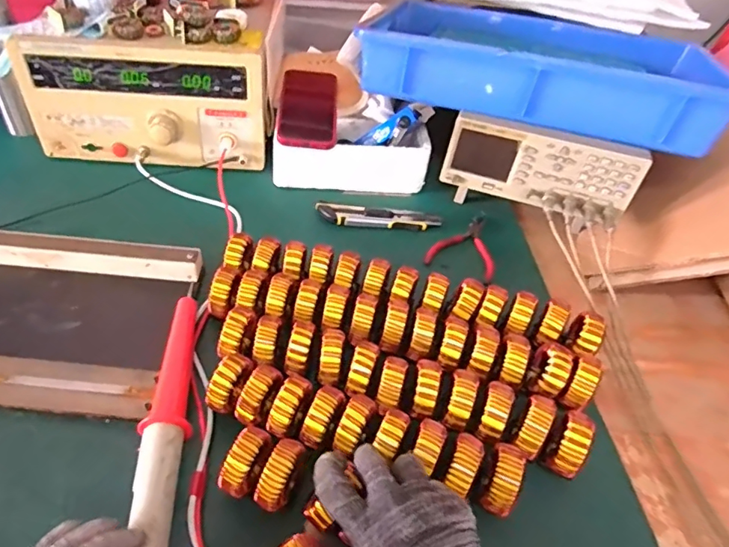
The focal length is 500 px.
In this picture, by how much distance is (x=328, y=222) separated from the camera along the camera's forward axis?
64.1 centimetres

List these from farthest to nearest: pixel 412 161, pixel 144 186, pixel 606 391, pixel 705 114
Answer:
pixel 412 161
pixel 144 186
pixel 705 114
pixel 606 391

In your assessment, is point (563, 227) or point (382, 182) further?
point (382, 182)

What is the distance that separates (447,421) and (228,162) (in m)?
0.440

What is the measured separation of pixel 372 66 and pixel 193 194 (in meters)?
0.273

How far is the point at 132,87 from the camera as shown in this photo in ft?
1.971

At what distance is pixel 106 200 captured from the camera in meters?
0.602

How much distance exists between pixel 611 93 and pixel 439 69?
0.600ft

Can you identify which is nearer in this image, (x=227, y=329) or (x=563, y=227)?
(x=227, y=329)

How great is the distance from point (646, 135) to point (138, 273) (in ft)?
1.862

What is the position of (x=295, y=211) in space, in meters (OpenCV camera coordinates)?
(-0.095, -0.082, 0.650)

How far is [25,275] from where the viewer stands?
0.488 m

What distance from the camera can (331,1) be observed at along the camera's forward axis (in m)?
0.823

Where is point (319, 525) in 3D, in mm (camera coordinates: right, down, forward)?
(-34, 178, 347)

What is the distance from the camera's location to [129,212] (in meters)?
0.592

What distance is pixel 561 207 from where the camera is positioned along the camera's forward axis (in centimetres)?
60.7

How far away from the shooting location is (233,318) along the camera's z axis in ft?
1.450

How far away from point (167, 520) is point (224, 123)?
48.8cm

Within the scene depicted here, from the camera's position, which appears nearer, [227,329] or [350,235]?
[227,329]

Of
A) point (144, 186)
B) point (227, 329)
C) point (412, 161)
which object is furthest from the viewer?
point (412, 161)

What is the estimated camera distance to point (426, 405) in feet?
1.403

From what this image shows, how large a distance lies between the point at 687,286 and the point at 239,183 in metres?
0.561

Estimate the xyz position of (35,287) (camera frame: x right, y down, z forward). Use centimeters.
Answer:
(-34.9, 1.5, 48.4)
